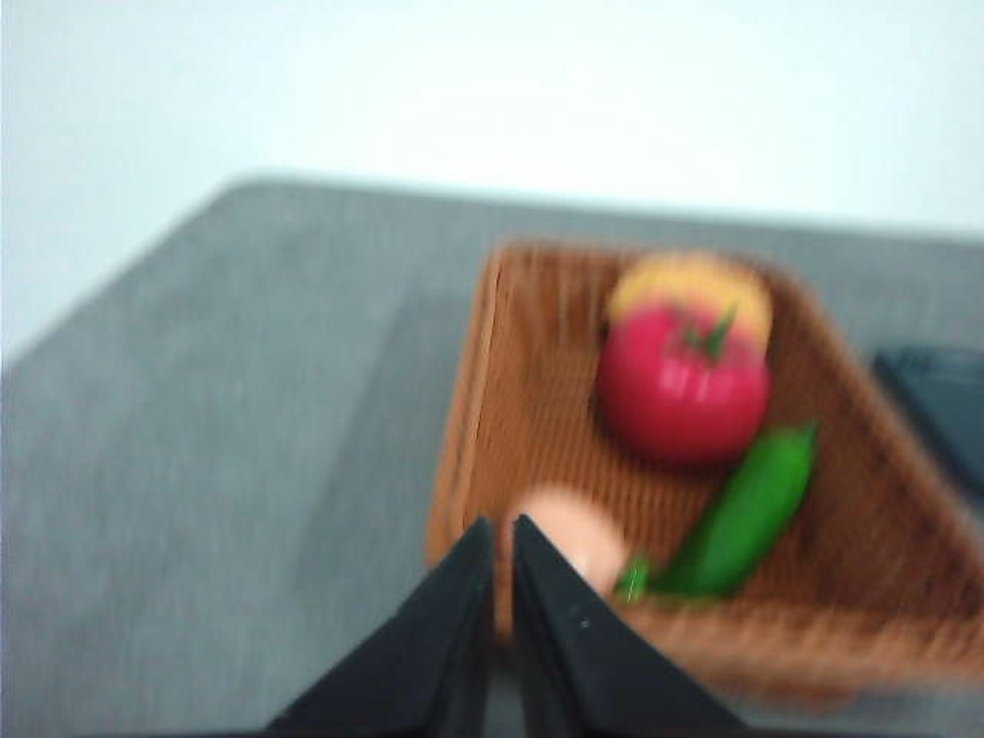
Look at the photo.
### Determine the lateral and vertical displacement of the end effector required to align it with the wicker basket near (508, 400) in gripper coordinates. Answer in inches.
right by 0.1, down by 2.6

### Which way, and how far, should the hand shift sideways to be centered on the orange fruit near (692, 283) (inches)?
right by 4.2

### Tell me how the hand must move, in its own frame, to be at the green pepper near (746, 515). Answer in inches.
right by 3.9, down by 3.4, forward by 5.6

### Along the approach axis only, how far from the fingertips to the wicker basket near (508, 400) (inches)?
8.6

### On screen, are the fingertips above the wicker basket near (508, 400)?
no

